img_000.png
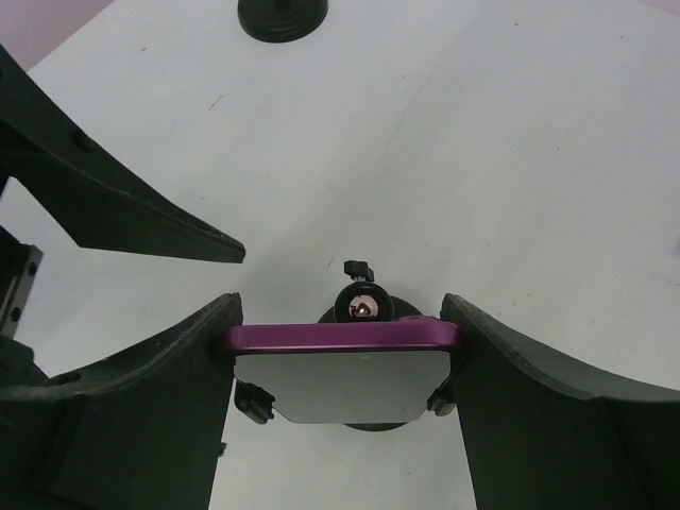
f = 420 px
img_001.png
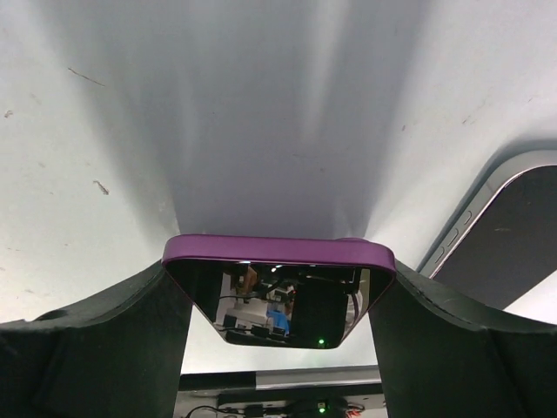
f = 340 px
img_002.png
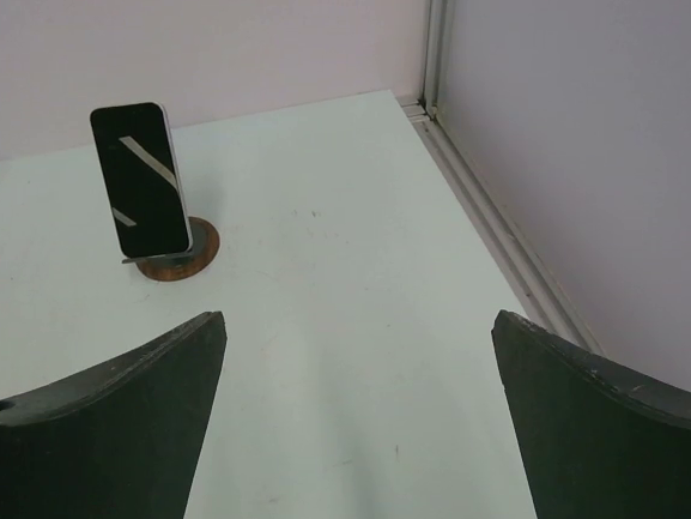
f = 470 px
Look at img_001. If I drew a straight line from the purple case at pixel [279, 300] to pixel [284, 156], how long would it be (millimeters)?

58

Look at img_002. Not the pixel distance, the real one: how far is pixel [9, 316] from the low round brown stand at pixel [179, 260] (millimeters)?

178

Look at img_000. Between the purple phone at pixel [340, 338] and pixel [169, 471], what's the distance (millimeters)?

50

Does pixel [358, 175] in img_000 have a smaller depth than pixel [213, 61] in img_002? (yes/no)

yes

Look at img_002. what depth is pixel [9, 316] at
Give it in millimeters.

485

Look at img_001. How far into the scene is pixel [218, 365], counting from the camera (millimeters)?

273

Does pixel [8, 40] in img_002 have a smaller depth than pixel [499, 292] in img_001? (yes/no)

no

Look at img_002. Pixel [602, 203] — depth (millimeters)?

422

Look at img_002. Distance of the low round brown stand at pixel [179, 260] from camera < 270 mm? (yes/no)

no

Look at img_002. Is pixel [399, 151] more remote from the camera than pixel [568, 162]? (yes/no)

yes

